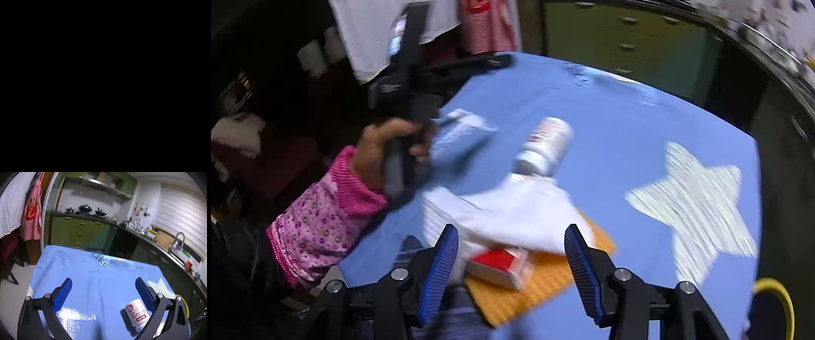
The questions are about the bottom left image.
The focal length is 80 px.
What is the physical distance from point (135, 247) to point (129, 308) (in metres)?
1.170

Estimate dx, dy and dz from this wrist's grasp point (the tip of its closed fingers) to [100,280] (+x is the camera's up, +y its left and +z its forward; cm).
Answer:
(-3.8, 0.8, 12.1)

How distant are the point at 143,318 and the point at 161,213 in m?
1.961

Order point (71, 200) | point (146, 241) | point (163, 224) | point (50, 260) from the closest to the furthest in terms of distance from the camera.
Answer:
point (50, 260) < point (146, 241) < point (163, 224) < point (71, 200)

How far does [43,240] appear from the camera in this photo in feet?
2.977

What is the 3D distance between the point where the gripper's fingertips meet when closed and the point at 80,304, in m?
0.099

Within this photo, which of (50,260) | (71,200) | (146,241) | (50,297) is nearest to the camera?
(50,297)

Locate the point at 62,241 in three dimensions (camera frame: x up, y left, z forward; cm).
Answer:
(34.6, 83.6, 150.0)

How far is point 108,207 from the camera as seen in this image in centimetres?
198.6

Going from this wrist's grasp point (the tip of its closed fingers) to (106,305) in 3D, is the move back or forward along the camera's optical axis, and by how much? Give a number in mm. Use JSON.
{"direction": "forward", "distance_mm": 50}

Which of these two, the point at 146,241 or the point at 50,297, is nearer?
the point at 50,297

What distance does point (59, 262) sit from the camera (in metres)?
0.254

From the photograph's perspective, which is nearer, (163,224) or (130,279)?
(130,279)

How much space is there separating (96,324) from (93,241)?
178.7 centimetres

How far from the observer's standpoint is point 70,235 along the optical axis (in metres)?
1.499

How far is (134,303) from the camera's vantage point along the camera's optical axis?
0.524ft

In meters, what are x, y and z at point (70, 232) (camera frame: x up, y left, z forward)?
(0.519, 0.647, 1.471)

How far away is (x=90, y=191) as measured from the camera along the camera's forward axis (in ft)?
4.968

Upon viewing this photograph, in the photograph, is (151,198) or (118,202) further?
(118,202)

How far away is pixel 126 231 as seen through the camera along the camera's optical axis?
4.369 feet

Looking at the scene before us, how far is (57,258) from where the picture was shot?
262 mm

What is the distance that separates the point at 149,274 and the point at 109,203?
7.480 feet

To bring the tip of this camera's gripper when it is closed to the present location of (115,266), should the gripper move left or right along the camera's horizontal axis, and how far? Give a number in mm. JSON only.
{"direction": "right", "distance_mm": 54}

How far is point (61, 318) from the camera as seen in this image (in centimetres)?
11.5

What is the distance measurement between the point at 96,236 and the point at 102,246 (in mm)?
333

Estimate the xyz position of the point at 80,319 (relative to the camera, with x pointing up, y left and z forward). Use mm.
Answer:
(-134, 49, 128)

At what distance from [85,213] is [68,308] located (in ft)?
6.104
